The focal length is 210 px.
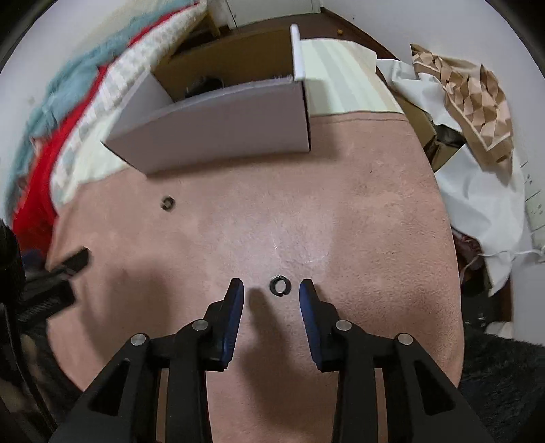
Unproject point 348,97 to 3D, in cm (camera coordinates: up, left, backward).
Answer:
(13.7, -7.9, -17.1)

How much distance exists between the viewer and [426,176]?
13.3cm

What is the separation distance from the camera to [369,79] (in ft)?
0.574

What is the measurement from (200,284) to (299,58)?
6.93 inches

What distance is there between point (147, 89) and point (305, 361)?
30.6 centimetres

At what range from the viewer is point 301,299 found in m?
0.113

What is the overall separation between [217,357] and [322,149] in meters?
0.160

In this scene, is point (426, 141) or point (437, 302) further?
point (426, 141)

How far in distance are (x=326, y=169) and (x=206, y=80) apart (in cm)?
17.0

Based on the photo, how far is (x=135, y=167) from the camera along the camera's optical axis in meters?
0.180

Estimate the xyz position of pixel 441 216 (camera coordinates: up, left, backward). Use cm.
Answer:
(1.1, -13.2, -12.2)

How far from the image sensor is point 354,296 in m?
0.124

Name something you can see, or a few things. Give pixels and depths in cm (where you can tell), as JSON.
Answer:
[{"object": "small dark split ring", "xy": [279, 285]}, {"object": "white box", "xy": [218, 130], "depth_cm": 13.8}, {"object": "pink cloth", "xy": [341, 211], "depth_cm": 14.1}]

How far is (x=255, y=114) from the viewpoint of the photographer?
0.123 m

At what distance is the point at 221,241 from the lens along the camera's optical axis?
6.11 inches

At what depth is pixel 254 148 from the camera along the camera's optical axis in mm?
160

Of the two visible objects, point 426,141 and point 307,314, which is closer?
point 307,314

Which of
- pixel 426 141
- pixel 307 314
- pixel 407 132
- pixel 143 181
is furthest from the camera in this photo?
pixel 426 141
